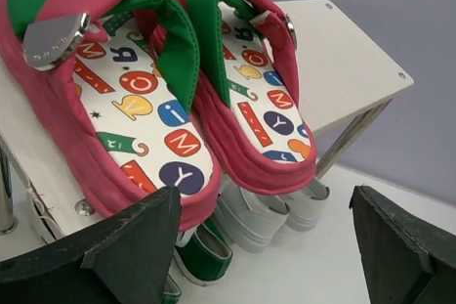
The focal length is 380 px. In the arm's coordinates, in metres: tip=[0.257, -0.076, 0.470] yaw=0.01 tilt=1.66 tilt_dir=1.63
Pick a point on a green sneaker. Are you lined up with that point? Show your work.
Green sneaker: at (203, 260)
Spot straight below the gripper: below the picture
Offset right in the picture ~ 0.059 m
Offset up in the picture ~ 0.150 m
Picture right, in the arm's axes = (cos(yaw), sin(yaw)) = (cos(0.01), sin(0.01)) = (1.000, 0.010)
Picture up, in the arm's axes = (-sin(yaw), cos(yaw)) = (-0.010, 1.000)
Move = offset right * picture right + offset up * picture up = 0.059 * (1.000, 0.010) + 0.150 * (-0.010, 1.000) = (0.057, 0.151) m
New position = tip + move = (0.257, -0.076) + (0.057, 0.151) = (0.314, 0.075) m
Length of the move = sqrt(0.057**2 + 0.151**2) = 0.161 m
Lined up (within 0.02 m)? 0.161 >= 0.02, so no
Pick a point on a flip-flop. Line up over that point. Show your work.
Flip-flop: at (120, 125)
Spot straight below the gripper: below the picture
Offset right in the picture ~ -0.067 m
Offset up in the picture ~ 0.080 m
Picture right, in the arm's axes = (cos(yaw), sin(yaw)) = (cos(0.01), sin(0.01)) = (1.000, 0.010)
Picture up, in the arm's axes = (-sin(yaw), cos(yaw)) = (-0.010, 1.000)
Move = offset right * picture right + offset up * picture up = -0.067 * (1.000, 0.010) + 0.080 * (-0.010, 1.000) = (-0.068, 0.079) m
New position = tip + move = (0.257, -0.076) + (-0.068, 0.079) = (0.189, 0.003) m
Length of the move = sqrt((-0.068)**2 + 0.079**2) = 0.104 m
Already lined up (within 0.02 m)? 0.104 >= 0.02, so no
